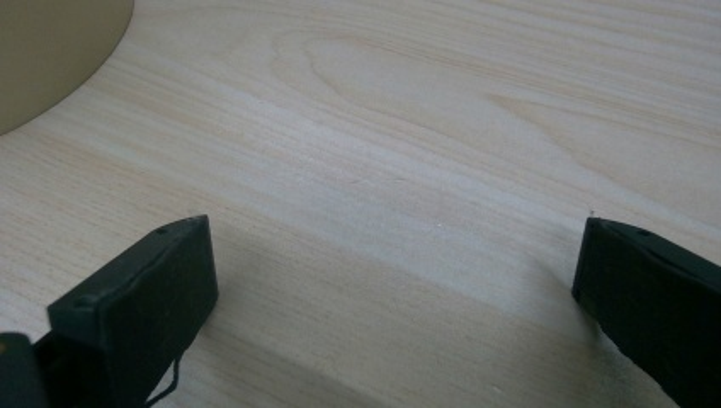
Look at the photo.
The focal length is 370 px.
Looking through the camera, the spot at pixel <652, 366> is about 6.6 cm away.
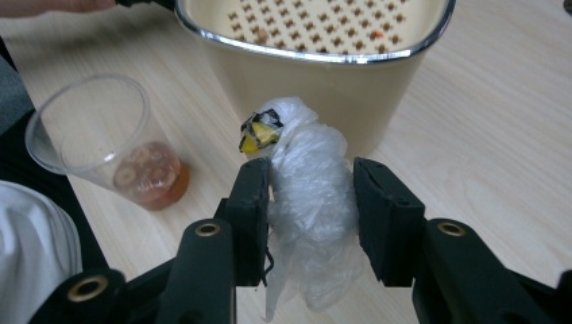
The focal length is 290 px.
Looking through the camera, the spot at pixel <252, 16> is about 18.8 cm away.
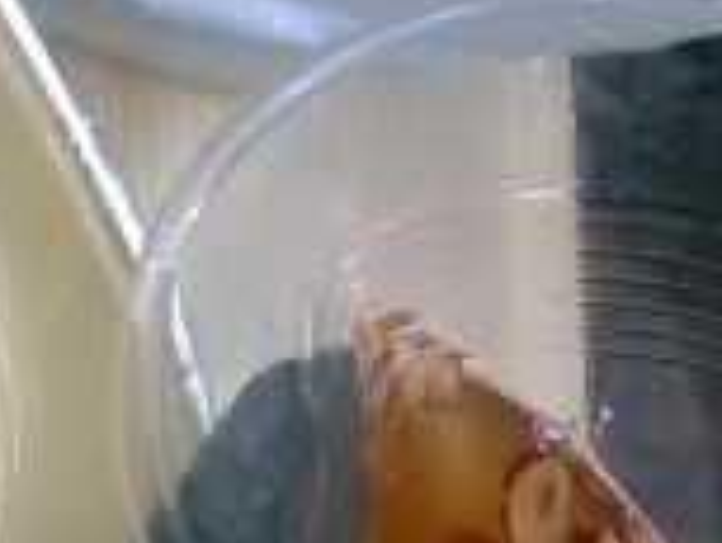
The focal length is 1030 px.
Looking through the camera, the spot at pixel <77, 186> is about 15.2 cm away.
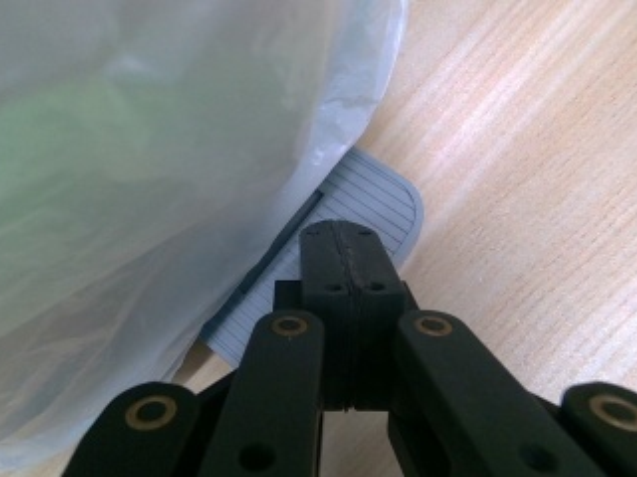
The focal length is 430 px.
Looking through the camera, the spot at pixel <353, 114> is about 11.8 cm away.
